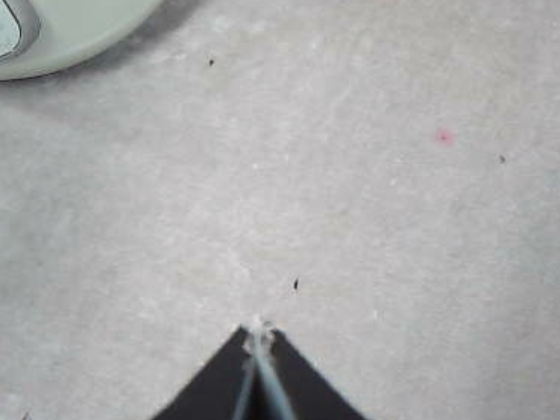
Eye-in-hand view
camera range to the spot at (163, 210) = 41 centimeters
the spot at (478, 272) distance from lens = 38 centimeters
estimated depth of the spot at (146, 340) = 37 centimeters
